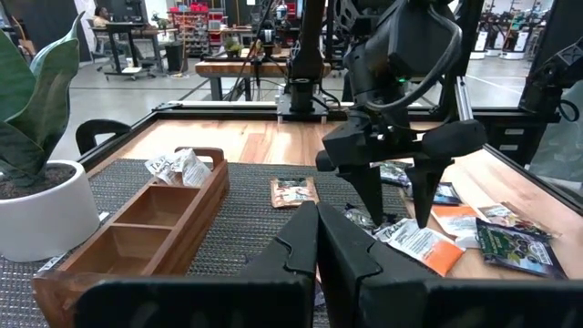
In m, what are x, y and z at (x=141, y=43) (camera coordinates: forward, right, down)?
(3.998, -2.079, -1.692)

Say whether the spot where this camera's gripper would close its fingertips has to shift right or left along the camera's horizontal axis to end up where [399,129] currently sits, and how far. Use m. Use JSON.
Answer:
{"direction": "right", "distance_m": 0.097}

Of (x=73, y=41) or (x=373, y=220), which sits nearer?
(x=73, y=41)

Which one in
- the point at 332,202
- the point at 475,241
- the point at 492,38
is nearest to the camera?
the point at 475,241

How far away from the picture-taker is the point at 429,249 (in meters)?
0.325

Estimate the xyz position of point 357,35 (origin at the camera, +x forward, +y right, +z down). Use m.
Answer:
(0.302, 0.065, -0.136)

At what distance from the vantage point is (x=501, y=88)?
8.870 ft

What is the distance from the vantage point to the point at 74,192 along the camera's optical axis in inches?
12.56

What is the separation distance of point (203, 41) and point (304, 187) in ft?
13.441

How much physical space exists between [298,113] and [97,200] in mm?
466

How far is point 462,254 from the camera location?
0.321 meters

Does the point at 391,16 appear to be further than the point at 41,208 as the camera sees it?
No

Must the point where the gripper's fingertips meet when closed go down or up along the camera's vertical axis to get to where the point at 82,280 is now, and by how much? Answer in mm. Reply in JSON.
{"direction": "down", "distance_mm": 64}

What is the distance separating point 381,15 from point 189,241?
0.302 metres

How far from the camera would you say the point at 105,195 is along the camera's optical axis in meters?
0.433

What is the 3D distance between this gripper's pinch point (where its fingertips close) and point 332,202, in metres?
0.309

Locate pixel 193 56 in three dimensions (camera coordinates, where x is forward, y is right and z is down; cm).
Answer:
(411.5, -140.4, -154.3)

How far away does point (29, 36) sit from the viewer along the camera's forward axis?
139.90 inches

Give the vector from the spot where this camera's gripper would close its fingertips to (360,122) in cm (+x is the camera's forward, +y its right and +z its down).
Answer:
(19.6, 5.9, -6.5)

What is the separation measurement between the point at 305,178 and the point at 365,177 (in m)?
0.135

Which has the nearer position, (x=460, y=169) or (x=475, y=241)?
(x=475, y=241)

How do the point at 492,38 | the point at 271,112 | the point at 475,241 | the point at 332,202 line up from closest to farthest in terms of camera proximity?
the point at 475,241 → the point at 332,202 → the point at 271,112 → the point at 492,38

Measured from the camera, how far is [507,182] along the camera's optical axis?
1.528ft

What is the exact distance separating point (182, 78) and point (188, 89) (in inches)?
27.63

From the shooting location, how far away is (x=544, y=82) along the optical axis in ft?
2.320

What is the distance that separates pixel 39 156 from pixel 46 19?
15.457 feet

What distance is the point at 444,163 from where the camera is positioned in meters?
0.282
